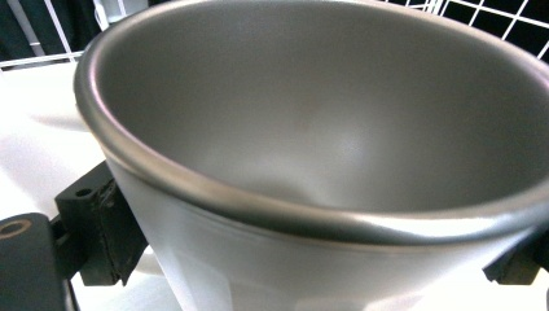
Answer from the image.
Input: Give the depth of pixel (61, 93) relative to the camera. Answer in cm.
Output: about 26.5cm
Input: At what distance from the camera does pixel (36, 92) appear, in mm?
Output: about 263mm
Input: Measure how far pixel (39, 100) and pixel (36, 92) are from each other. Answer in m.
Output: about 0.016m
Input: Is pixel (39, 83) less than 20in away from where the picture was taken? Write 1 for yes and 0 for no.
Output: 1
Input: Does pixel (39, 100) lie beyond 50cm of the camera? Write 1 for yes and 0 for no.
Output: 0
